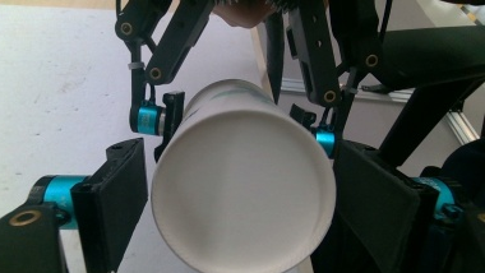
- What's the minimum gripper opening that fits around the paper cup in centimetres? Format: JSON
- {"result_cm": 5.0}
- Tell me the distance from the camera to the paper cup. (in centimetres) Format: JSON
- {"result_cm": 7.4}
